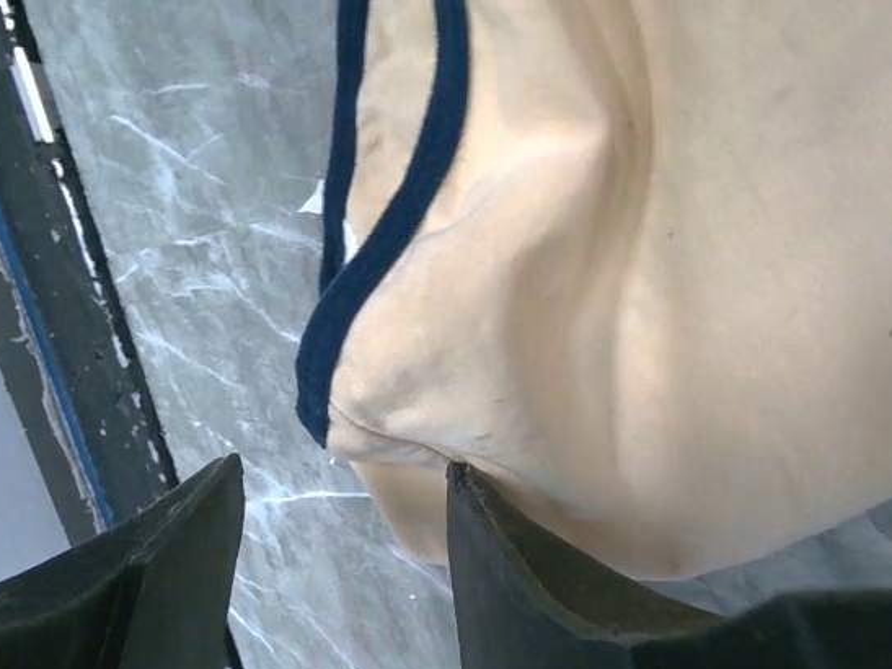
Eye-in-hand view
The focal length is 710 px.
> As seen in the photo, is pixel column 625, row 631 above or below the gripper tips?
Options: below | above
below
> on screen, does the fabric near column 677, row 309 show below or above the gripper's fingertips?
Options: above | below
above
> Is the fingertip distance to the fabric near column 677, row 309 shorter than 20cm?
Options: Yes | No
Yes
